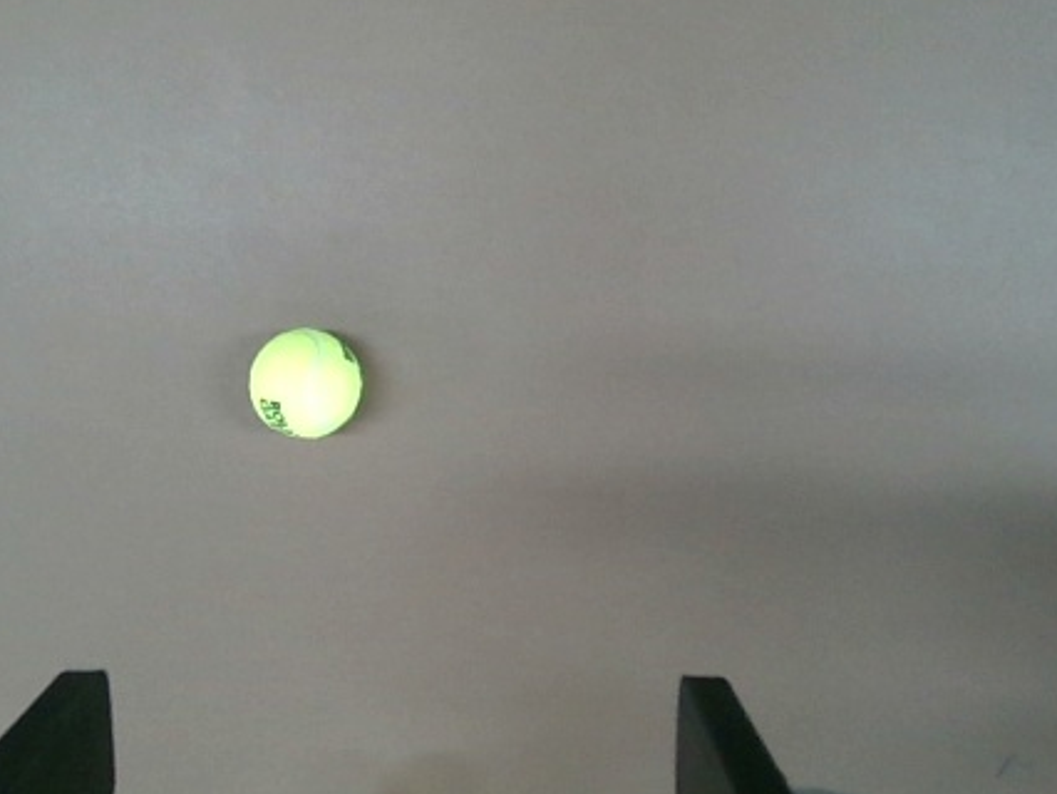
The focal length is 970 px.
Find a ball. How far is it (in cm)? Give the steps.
Position in the image: (306, 380)
Edges: (251, 383), (361, 383)
Span in pixels = 361 - 251 = 110 px
Actual span ~ 6.6 cm
Distance = focal length * actual span / span in pixels = 970 * 6.6 / 110 = 58.2 cm
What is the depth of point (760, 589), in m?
0.646
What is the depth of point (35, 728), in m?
0.129
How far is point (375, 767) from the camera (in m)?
0.663
